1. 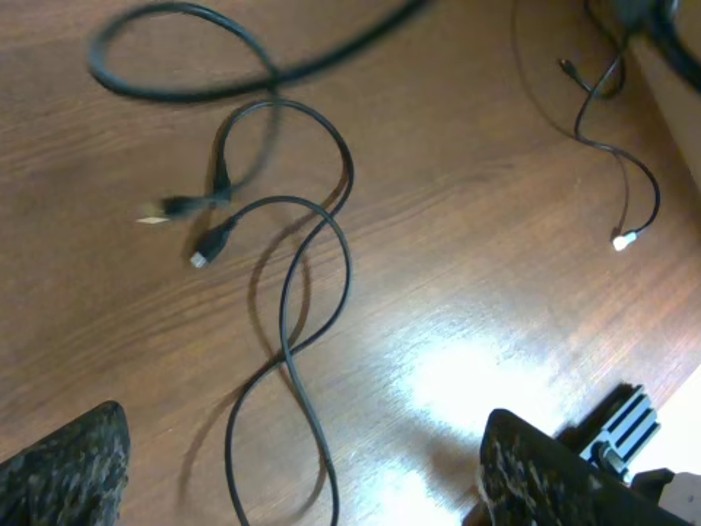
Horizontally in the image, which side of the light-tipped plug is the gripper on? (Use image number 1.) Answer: Right
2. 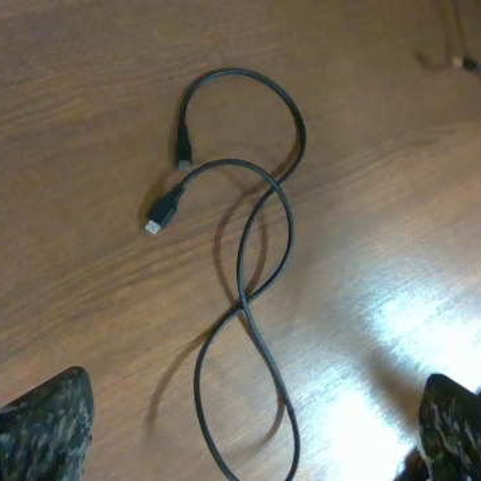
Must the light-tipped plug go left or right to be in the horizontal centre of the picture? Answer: Right
